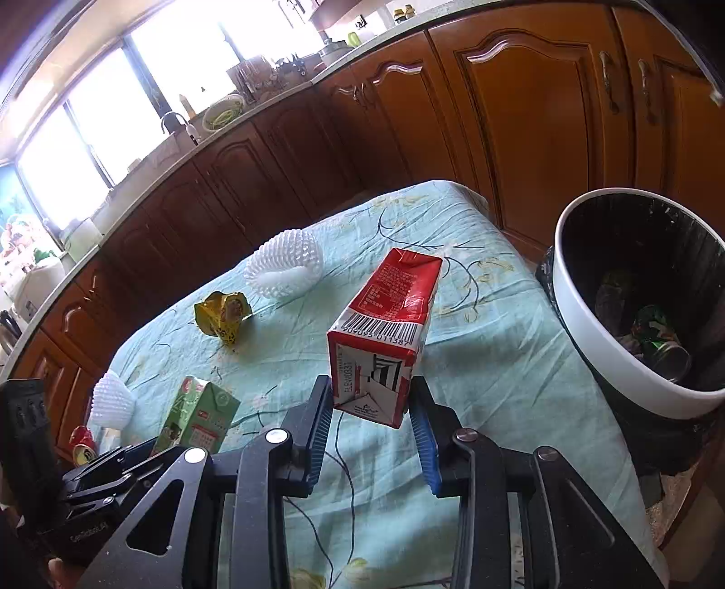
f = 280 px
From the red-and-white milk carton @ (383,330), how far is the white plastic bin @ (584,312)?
109 mm

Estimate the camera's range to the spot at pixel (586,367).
120 mm

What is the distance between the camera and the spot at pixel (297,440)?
79 mm

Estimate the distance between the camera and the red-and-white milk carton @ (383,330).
103 mm

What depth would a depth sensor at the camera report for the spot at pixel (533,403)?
125 mm

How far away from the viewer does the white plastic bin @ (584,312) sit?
115 mm

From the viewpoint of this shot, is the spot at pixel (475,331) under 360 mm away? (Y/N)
Y

